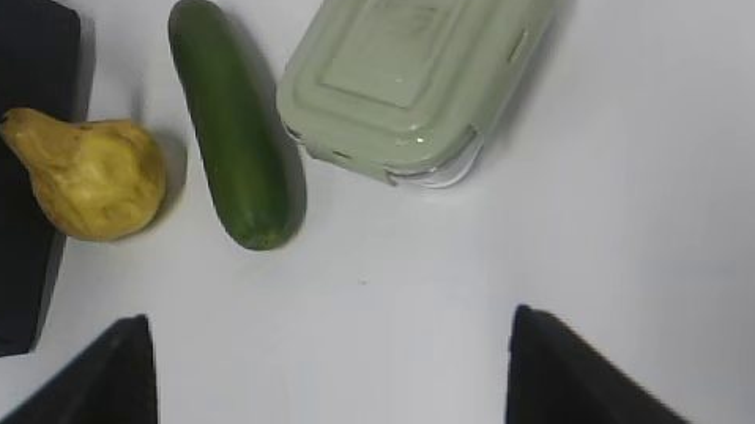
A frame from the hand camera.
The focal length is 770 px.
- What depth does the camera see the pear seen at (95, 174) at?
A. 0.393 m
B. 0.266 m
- A. 0.393 m
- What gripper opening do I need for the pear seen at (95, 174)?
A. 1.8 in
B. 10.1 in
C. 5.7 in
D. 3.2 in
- D. 3.2 in
